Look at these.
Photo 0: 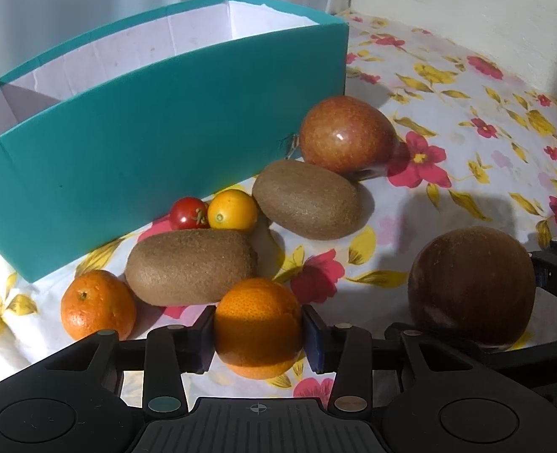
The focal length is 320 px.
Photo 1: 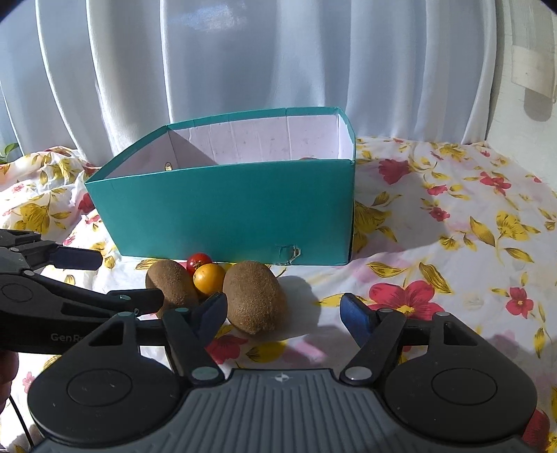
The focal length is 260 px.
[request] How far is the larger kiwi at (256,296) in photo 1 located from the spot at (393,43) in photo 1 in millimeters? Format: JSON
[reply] {"answer_mm": 497}
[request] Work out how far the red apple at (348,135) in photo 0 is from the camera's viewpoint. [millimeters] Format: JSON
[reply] {"answer_mm": 189}
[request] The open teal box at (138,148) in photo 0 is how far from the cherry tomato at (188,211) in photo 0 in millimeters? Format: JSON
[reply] {"answer_mm": 50}
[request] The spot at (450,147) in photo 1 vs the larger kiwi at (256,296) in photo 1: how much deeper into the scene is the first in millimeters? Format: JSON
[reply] {"answer_mm": 273}
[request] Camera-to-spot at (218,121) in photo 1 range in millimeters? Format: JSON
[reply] {"answer_mm": 371}
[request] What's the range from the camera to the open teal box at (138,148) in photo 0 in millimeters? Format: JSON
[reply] {"answer_mm": 165}
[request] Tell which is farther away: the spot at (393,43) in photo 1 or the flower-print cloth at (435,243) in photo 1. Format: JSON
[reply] {"answer": "spot at (393,43) in photo 1"}
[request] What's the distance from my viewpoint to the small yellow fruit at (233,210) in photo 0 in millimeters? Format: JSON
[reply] {"answer_mm": 184}
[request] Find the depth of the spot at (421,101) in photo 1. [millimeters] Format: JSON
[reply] {"answer_mm": 435}
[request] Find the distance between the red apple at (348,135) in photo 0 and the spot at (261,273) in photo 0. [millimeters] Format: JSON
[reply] {"answer_mm": 101}
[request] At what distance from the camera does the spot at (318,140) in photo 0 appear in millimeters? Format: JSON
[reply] {"answer_mm": 197}
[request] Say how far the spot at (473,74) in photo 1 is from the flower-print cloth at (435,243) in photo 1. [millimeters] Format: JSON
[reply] {"answer_mm": 471}
